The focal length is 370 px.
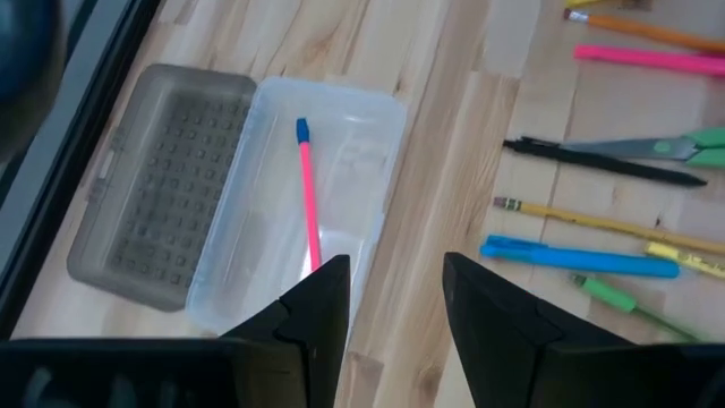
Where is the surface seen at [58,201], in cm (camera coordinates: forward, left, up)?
(37.6, 31.8, 0.7)

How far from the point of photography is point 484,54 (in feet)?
1.07

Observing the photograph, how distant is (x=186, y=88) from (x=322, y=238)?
21.5cm

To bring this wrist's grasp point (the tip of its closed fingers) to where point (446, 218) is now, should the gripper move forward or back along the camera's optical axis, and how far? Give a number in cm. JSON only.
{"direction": "forward", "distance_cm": 19.4}

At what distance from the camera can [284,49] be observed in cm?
37.0

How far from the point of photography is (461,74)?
328 mm

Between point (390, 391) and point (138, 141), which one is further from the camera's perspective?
point (138, 141)

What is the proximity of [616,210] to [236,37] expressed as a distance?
391 mm

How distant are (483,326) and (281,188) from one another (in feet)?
0.91

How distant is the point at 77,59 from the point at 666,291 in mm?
594

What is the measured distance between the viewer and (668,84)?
0.29 m

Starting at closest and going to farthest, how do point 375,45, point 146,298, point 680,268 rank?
point 680,268 → point 146,298 → point 375,45

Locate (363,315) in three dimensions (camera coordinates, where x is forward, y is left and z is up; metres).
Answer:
(0.300, 0.002, -0.088)

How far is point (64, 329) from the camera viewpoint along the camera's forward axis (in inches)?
13.80

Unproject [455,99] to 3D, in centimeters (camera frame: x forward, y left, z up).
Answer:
(32.4, -8.0, 9.6)

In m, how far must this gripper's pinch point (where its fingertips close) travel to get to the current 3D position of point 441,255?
0.20

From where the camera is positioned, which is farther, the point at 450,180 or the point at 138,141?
the point at 138,141

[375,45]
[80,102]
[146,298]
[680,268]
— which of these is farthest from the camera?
[80,102]

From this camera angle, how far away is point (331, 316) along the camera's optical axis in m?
0.08

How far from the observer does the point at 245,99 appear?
1.178 feet

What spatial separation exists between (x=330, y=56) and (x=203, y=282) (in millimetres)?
239

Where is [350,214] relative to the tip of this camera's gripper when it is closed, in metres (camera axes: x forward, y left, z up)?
(0.207, 0.023, 0.013)

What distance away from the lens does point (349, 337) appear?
0.975ft

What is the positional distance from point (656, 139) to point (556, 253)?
0.12 meters

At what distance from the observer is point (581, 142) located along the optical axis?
29.5cm

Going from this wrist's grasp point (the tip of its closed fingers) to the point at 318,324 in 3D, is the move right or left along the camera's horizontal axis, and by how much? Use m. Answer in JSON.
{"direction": "left", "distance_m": 0.019}

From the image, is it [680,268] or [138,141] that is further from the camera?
[138,141]
